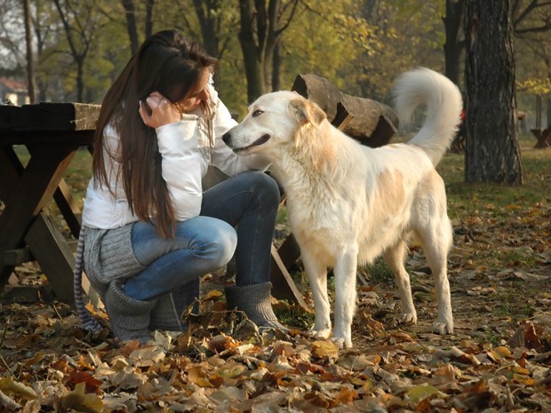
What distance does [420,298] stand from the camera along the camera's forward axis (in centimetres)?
540

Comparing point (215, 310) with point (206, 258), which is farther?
point (215, 310)

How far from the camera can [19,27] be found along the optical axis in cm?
3804

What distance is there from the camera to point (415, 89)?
4.98 m

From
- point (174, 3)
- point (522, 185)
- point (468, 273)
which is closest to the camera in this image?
point (468, 273)

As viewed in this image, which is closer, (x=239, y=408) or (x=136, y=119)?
(x=239, y=408)

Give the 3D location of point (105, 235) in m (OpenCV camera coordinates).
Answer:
(-0.86, 0.15, 3.77)

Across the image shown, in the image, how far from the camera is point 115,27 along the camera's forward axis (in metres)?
27.9

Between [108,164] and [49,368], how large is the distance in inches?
41.1

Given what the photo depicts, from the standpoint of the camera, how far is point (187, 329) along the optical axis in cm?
409

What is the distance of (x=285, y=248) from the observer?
214 inches

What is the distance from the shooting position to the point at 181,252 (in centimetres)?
371

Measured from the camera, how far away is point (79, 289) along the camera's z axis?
3903 millimetres

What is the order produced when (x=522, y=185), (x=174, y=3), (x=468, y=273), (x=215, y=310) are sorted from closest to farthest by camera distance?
(x=215, y=310), (x=468, y=273), (x=522, y=185), (x=174, y=3)

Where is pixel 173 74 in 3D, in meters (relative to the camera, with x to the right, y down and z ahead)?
(-0.49, -0.64, 3.62)

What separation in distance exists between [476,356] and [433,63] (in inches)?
1630

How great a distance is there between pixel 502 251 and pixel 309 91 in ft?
10.4

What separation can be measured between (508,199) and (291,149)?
6645 mm

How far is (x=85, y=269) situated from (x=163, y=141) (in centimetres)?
82

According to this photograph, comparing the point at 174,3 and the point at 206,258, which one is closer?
the point at 206,258

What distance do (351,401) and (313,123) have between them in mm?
1683

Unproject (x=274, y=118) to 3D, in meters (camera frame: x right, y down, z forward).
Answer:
(-0.01, -0.47, 4.02)

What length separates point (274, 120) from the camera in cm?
402
